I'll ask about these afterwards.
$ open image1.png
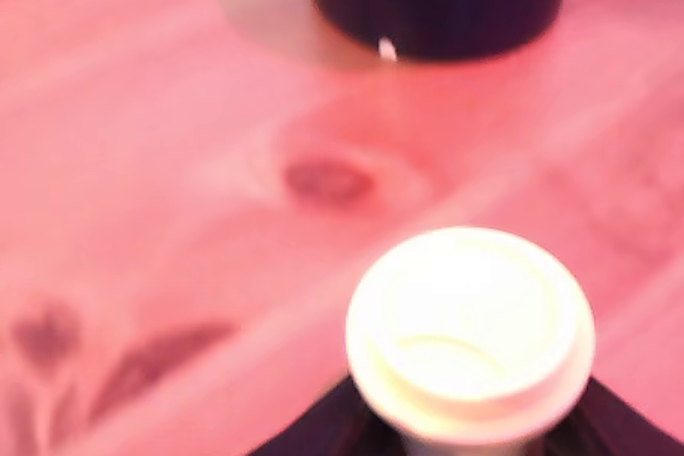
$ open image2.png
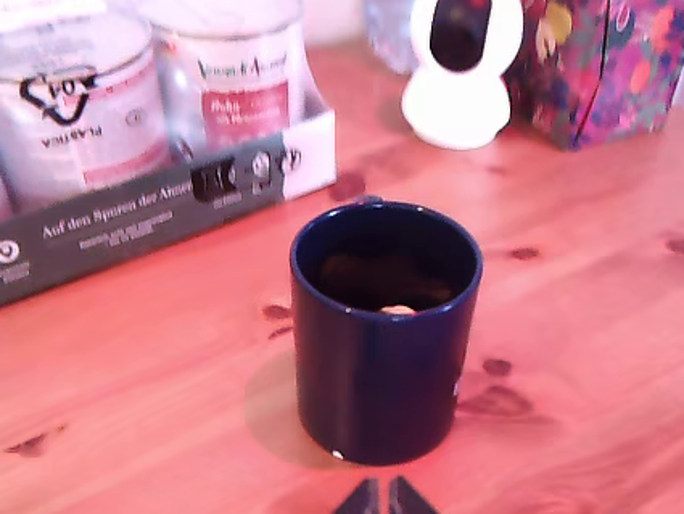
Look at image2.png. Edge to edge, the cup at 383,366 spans 77 mm.
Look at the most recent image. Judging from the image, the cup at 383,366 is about 124 mm long.
